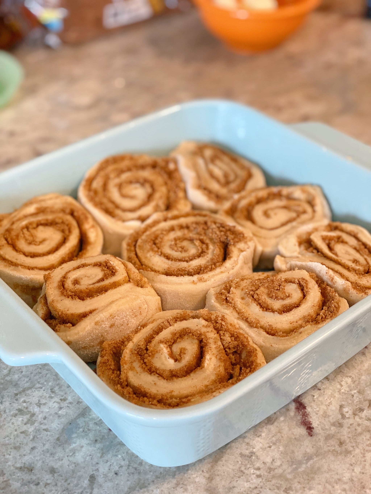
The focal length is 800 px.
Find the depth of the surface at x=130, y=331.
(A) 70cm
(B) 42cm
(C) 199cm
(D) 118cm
B
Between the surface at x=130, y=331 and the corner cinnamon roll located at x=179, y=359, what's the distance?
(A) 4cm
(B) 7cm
A
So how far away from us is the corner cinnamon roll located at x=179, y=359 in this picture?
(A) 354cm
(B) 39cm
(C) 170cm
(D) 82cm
B
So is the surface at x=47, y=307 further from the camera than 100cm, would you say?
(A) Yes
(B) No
B
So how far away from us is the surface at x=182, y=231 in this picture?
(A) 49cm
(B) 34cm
A
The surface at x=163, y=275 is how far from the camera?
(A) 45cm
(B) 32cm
A
